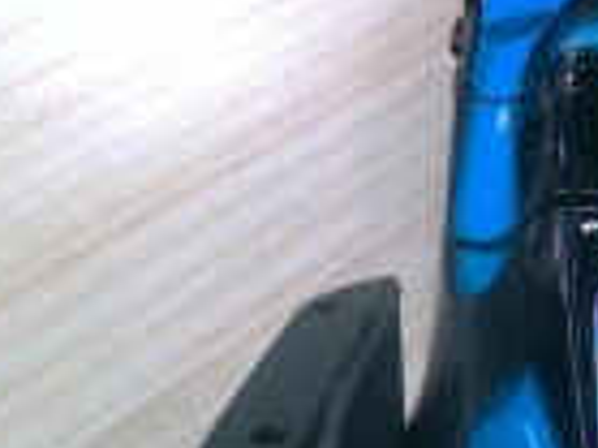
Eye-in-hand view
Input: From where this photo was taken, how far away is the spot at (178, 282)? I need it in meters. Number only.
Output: 0.152
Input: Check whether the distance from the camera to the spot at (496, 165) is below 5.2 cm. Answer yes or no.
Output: no
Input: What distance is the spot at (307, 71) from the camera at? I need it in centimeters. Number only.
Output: 17.6
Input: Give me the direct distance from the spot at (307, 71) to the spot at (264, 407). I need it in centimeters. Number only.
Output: 10.9
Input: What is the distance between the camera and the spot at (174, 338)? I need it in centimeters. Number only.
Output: 14.7
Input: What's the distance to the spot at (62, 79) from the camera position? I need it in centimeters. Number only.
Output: 18.1
